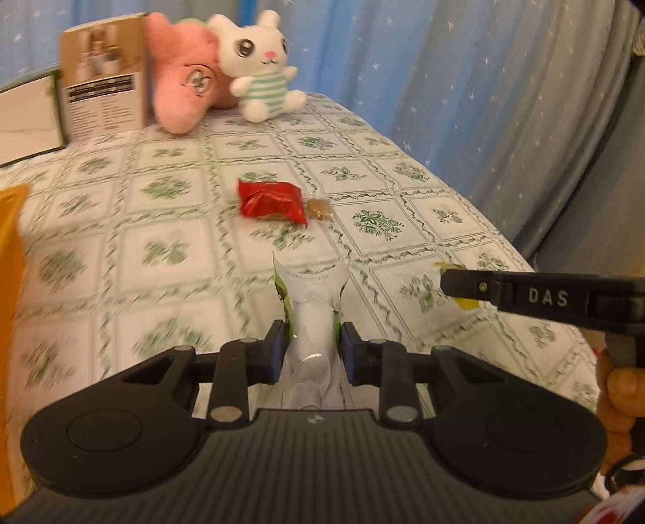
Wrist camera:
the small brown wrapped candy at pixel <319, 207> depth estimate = 28.4 cm
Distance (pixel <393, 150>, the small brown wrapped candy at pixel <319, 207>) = 21.2 cm
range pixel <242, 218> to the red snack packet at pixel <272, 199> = 3.3 cm
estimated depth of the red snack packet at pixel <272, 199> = 25.2 cm
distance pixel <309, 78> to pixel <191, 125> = 36.7 cm
